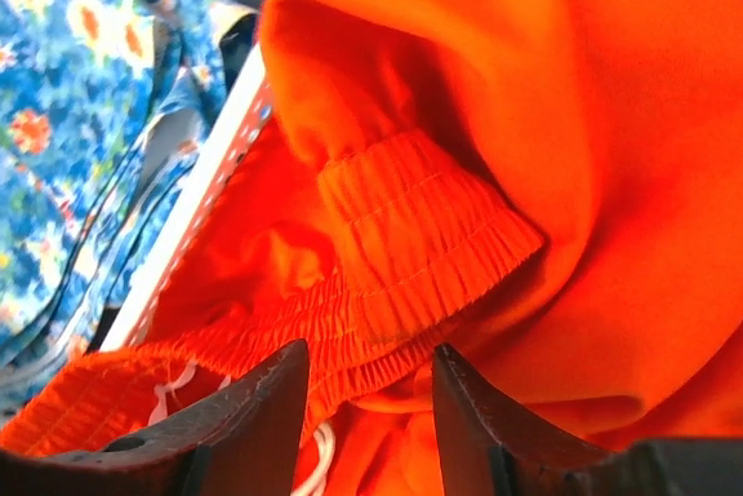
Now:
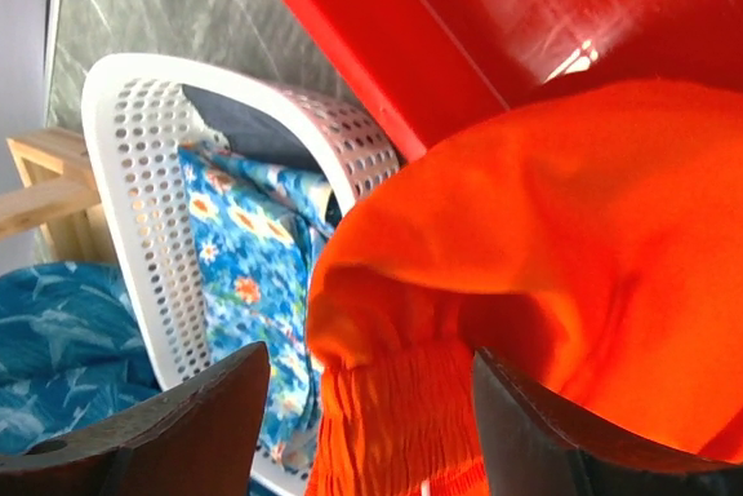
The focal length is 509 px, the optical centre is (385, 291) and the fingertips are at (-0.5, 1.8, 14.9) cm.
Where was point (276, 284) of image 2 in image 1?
[84, 134]
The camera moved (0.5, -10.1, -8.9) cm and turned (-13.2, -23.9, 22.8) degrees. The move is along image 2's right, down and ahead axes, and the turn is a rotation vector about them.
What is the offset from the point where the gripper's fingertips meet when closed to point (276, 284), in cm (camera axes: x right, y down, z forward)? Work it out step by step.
Match in image 1: (84, 134)
Lens distortion: small
With the camera's turn undone = (84, 134) rotated by (13.2, 23.9, -22.8) degrees = (257, 116)
Parallax in y = 116 - 284 = -168 px
Pixels from centre = 116 - 291 = -175 px
Depth = (focal length * move down - pixels from centre * move ahead) / parallax = (509 * (-10.1) - (-175) * (-8.9)) / (-168) = (-5140.9 - 1557.5) / (-168) = -6698.4 / (-168) = 39.9 cm
Right of the camera = (x - centre x) * depth / focal length = (276 - 385) * 39.9 / 509 = -8.5 cm
Down from the camera = (y - centre y) * depth / focal length = (284 - 291) * 39.9 / 509 = -0.5 cm
From the fingertips = (right, down, depth) - fingertips = (-8.5, -0.5, 39.9) - (-0.5, 1.8, 14.9) = (-8.0, -2.3, 25.0) cm
If I closed now, would that point be between the fingertips? no
